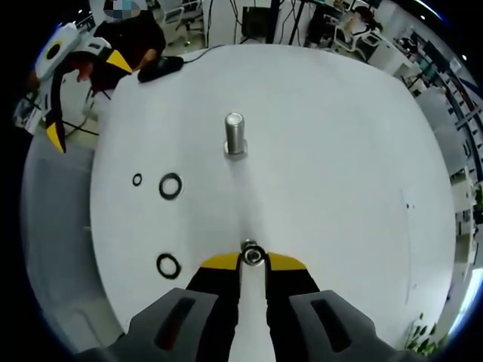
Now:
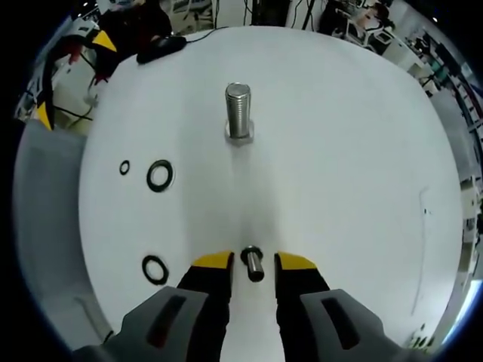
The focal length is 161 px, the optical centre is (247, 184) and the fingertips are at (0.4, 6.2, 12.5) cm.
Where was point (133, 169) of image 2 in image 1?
[145, 181]
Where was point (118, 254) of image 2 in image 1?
[133, 255]
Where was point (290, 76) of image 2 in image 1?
[278, 92]
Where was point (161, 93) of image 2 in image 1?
[165, 113]
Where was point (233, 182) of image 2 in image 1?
[232, 191]
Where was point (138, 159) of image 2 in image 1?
[149, 172]
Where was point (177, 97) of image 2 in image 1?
[179, 117]
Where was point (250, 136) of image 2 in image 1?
[245, 151]
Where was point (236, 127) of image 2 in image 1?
[233, 146]
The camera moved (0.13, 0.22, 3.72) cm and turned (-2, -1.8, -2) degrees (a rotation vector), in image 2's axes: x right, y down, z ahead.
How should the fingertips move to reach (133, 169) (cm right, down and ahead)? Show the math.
Match in image 1: (145, 181)
Lens distortion: too large to triangulate
Estimated depth ≈ 15.5 cm
Right of the camera ≈ -13.4 cm
Down from the camera ≈ -1.7 cm
Offset = (right, down, depth) - fingertips = (-13.4, -1.7, 15.5) - (0.4, 6.2, 12.5) = (-13.8, -7.9, 3.0) cm
Would the fingertips close on that exact spot? no
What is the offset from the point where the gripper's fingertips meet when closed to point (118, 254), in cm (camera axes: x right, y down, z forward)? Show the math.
Match in image 1: (133, 255)
Lens distortion: too large to triangulate
Estimated depth ≈ 13.2 cm
Right of the camera ≈ -15.3 cm
Down from the camera ≈ 8.4 cm
Offset = (right, down, depth) - fingertips = (-15.3, 8.4, 13.2) - (0.4, 6.2, 12.5) = (-15.7, 2.2, 0.7) cm
Would the fingertips close on that exact spot? no
